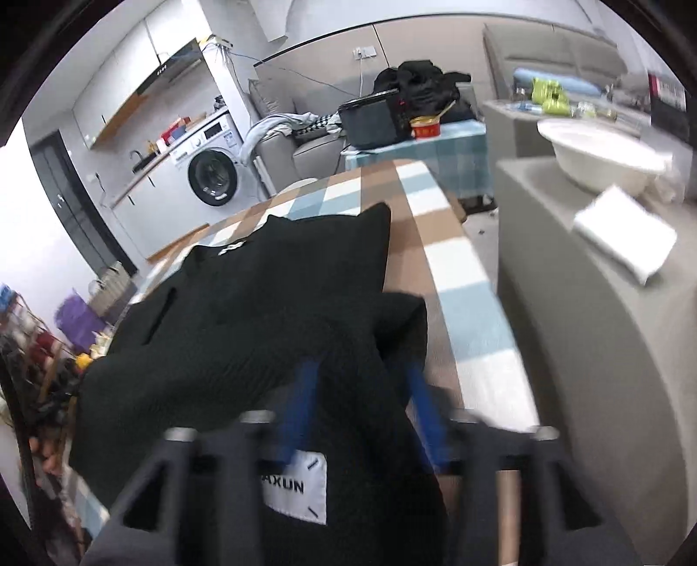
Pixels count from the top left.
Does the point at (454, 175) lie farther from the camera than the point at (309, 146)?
nope
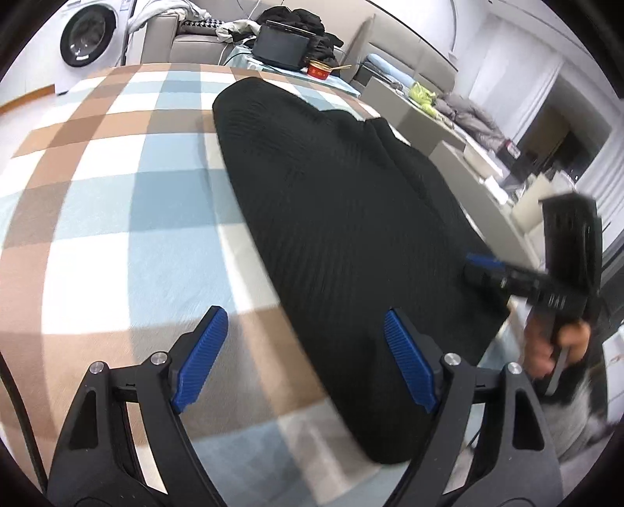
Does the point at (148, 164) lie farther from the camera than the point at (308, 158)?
nope
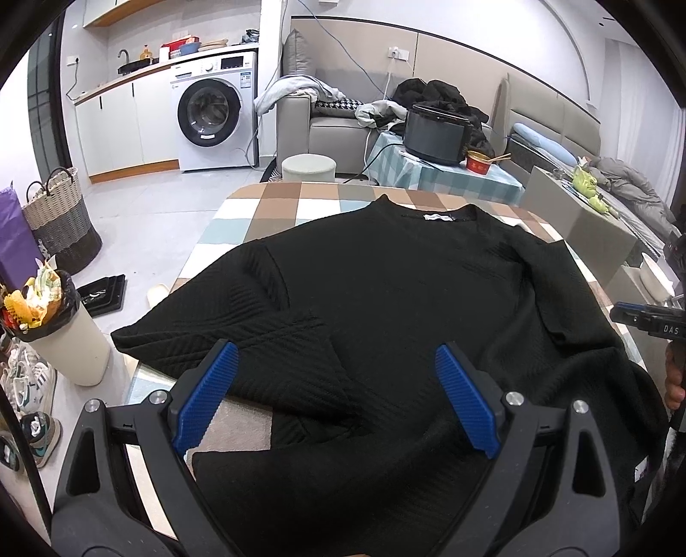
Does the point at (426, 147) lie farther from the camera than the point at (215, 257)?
yep
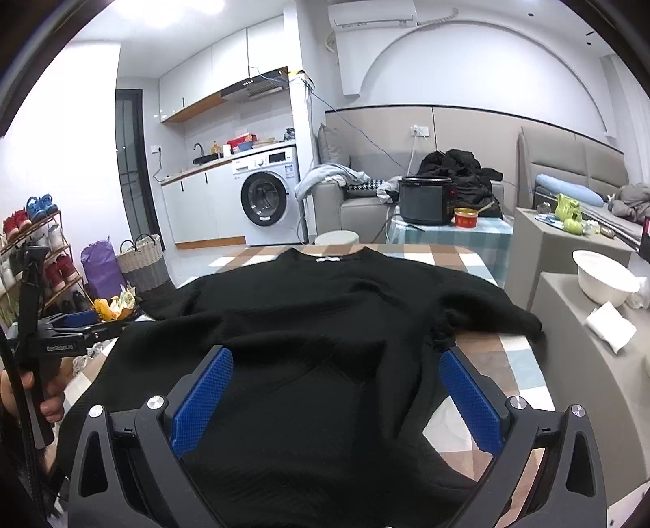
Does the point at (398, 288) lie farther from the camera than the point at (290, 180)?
nope
